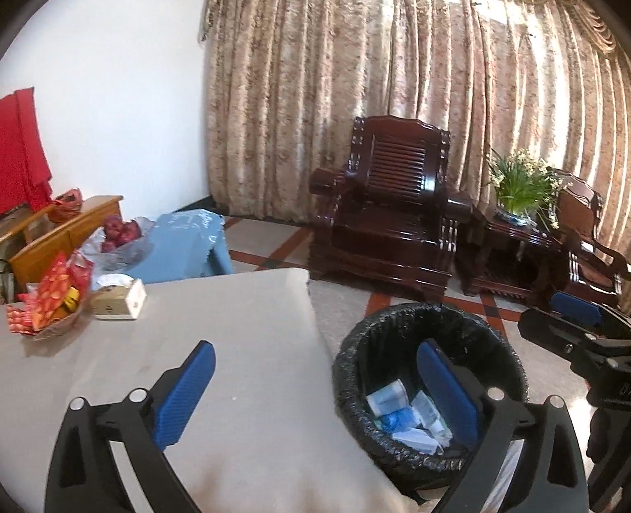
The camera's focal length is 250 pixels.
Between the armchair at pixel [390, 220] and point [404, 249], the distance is 28 cm.
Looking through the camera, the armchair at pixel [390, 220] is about 142 cm away.
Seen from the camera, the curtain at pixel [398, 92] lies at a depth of 148 cm.
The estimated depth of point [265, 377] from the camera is 35 cm.
